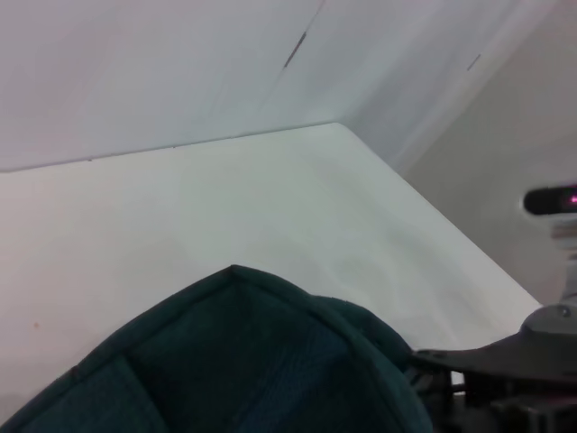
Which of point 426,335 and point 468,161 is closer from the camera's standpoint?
point 426,335

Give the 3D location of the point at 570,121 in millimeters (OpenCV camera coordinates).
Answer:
(664, -226, 1282)

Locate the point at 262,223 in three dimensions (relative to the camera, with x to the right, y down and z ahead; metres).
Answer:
(-0.021, 0.004, 0.567)

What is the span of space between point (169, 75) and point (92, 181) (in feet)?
0.368

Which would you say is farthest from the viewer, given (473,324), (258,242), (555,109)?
(555,109)

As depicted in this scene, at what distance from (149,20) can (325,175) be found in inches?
14.63

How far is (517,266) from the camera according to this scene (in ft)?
4.569

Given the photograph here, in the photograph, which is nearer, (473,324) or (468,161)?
(473,324)

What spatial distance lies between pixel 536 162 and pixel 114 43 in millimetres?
1190

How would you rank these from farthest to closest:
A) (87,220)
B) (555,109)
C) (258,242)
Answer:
(555,109), (258,242), (87,220)

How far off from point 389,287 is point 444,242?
0.201m

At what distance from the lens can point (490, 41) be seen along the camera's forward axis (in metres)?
1.097

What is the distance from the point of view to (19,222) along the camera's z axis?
1.311 ft

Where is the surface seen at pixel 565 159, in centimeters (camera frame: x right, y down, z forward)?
(66.2, -14.0, 129.8)

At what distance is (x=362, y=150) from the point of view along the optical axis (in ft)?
2.804

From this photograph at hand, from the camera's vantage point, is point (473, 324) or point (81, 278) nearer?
point (81, 278)

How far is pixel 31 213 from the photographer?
411mm

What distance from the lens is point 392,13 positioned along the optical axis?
2.206ft

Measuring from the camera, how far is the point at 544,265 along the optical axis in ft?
4.440

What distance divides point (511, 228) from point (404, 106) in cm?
54.1

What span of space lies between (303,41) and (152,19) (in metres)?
0.216

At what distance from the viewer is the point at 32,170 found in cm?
44.2

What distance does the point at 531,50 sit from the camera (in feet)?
4.258
